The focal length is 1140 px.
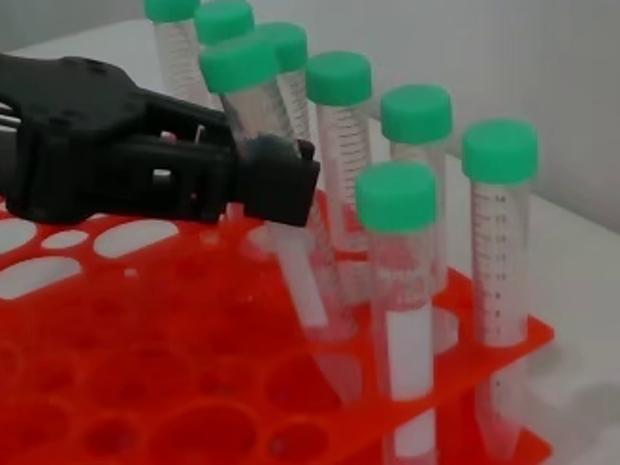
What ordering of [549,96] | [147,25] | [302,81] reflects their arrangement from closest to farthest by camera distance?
1. [302,81]
2. [549,96]
3. [147,25]

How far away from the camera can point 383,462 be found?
331 millimetres

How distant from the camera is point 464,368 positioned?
32.1 cm

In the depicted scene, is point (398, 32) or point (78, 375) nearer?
point (78, 375)

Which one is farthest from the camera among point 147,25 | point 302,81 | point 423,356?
point 147,25

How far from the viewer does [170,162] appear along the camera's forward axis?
0.304 metres

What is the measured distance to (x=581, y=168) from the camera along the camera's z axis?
0.495 m

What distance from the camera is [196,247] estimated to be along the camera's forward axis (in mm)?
410

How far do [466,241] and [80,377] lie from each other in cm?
19.6

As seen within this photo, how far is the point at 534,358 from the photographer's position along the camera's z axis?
1.338ft

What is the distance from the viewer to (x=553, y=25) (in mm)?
475

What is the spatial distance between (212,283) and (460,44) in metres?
0.203

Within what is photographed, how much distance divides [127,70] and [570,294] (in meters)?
0.337

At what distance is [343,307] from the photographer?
1.148ft

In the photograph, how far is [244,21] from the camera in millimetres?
400

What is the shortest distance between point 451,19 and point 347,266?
0.647 feet

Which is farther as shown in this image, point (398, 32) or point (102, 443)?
point (398, 32)

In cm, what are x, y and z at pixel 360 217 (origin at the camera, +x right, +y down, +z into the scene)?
(1.3, -0.4, 28.6)

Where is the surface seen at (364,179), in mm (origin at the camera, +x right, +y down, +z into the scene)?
(14, -13, 285)

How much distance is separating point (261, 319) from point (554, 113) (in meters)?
0.194

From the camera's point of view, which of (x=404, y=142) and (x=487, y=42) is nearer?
(x=404, y=142)

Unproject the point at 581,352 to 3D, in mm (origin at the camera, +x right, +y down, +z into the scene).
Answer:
(98, 44, 409)

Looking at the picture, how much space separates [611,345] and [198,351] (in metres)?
0.154
